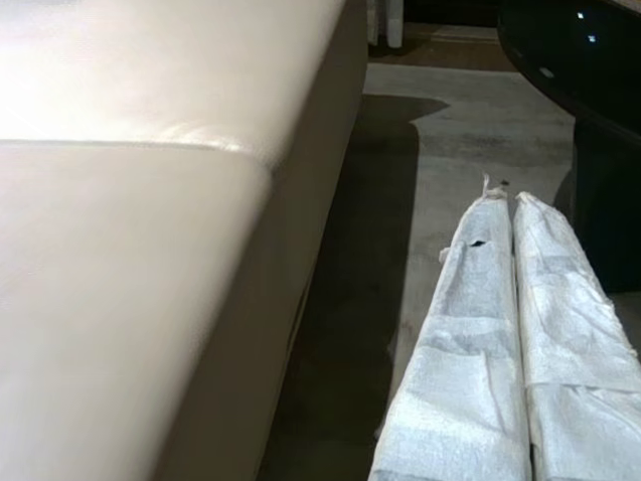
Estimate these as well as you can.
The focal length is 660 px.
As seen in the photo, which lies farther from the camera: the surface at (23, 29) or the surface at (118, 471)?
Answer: surface at (23, 29)
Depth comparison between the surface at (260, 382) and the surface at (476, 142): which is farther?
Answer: surface at (476, 142)
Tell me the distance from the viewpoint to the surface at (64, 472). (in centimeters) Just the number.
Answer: 37.8
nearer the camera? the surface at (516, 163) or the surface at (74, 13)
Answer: surface at (74, 13)
